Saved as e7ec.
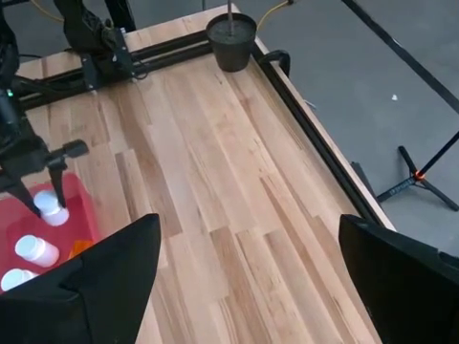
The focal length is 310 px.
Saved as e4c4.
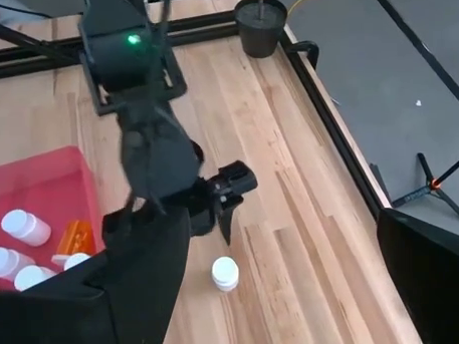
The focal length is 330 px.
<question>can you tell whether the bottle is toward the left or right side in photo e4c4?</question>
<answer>left</answer>
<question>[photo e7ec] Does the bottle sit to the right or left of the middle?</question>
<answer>left</answer>
